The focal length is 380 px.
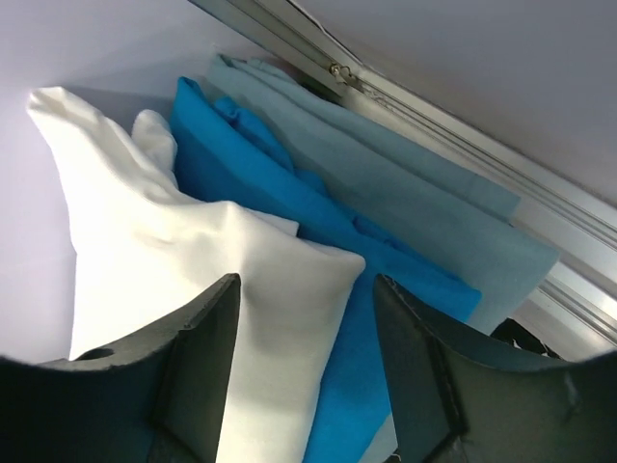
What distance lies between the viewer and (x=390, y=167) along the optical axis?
17.9cm

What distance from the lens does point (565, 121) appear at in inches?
5.91

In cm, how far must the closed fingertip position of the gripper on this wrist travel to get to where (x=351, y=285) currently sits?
1.8

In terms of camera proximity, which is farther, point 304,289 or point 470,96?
point 470,96

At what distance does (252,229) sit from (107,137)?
8.8cm

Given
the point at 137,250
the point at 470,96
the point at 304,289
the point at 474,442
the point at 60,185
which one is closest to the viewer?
the point at 474,442

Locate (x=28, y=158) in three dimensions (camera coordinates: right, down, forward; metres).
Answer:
(-0.158, -0.043, 0.208)

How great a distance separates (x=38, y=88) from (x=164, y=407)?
19.6 cm

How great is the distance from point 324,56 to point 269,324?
8.36 inches

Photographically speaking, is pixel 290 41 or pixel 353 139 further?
pixel 290 41

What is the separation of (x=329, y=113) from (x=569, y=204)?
0.15 metres

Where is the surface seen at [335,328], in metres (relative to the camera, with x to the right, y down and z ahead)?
(0.009, 0.038, 0.157)

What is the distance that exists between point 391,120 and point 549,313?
0.18 m

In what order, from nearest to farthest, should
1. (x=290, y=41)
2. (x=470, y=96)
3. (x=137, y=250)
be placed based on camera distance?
(x=137, y=250), (x=470, y=96), (x=290, y=41)

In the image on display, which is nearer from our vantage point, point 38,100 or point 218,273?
point 218,273

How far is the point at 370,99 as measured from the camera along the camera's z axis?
1.007 feet

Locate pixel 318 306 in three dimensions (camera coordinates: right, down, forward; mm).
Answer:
(2, 28, 150)

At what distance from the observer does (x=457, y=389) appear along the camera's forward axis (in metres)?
0.07

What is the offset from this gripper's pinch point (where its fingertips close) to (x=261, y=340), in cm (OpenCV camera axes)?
(-1.9, 2.2, 0.2)

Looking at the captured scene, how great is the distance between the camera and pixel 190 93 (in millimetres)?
214

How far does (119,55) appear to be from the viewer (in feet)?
0.68

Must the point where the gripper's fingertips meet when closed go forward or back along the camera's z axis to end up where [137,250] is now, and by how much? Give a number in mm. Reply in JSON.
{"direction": "forward", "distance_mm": 23}

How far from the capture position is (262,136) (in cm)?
19.5

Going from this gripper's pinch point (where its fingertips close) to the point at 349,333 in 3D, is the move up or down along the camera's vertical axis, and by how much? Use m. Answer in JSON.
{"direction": "down", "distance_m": 0.023}

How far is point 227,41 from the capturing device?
0.803ft

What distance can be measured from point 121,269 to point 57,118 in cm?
7.8

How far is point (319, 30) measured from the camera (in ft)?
0.83
